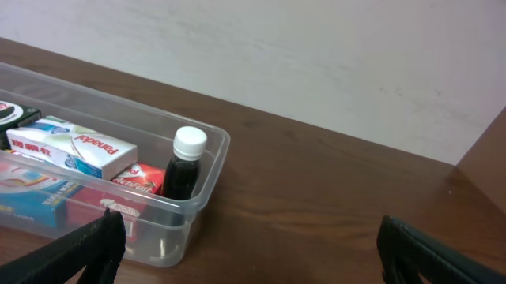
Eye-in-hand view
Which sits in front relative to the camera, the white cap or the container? the white cap
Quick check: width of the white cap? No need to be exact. 28 millimetres
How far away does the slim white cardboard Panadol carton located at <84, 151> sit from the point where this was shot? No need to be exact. 254 millimetres
